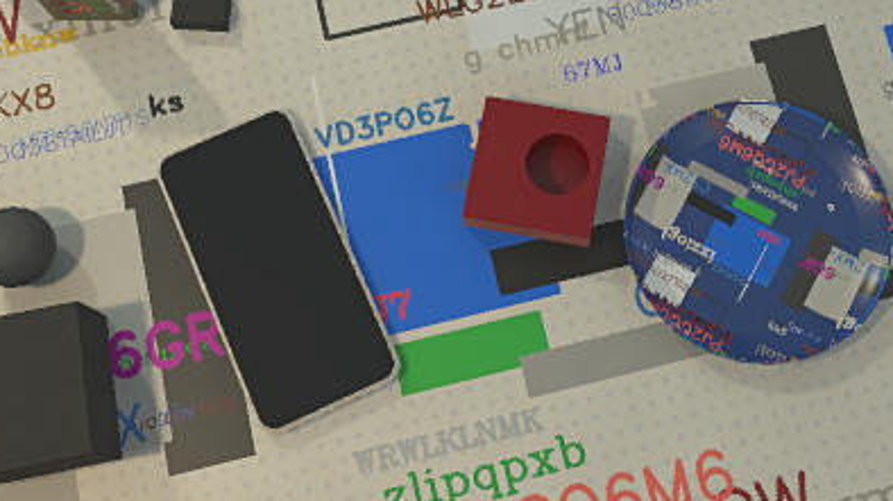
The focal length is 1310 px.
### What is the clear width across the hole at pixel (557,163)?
0.032 m

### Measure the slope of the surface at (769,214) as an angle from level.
0°

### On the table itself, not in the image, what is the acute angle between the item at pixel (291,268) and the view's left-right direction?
66°

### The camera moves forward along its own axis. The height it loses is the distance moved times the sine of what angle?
78°

